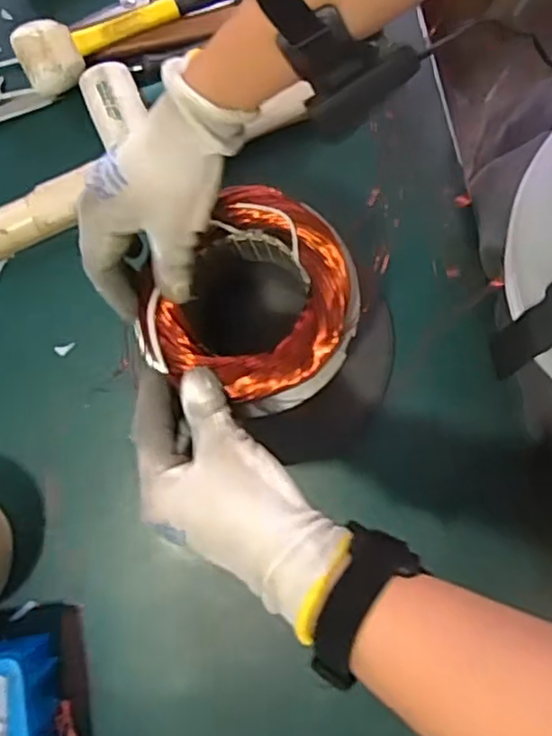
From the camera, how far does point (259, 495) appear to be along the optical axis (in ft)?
1.236

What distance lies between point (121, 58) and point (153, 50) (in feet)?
0.100

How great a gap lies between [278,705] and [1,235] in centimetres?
44.2

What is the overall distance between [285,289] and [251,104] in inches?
9.90

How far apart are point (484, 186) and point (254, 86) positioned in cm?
25.9

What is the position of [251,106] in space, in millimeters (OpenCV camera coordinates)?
(-13, -142, 344)

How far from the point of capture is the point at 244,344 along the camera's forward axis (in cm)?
58.5

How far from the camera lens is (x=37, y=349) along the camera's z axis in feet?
2.020

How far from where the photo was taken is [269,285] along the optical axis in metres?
0.578

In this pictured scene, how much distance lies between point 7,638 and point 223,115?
46.4 centimetres

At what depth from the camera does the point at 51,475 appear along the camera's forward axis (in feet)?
2.023

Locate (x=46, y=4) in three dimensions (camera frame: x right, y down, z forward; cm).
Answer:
(-23.2, -36.4, 62.2)

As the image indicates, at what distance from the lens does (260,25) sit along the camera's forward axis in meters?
0.314

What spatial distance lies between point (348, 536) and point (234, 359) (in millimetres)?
122

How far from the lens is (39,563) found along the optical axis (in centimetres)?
61.6

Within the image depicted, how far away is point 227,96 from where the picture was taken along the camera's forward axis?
0.336 meters

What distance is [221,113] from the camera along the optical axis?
0.345 meters

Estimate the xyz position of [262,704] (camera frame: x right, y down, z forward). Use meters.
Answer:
(-0.008, 0.249, 0.612)
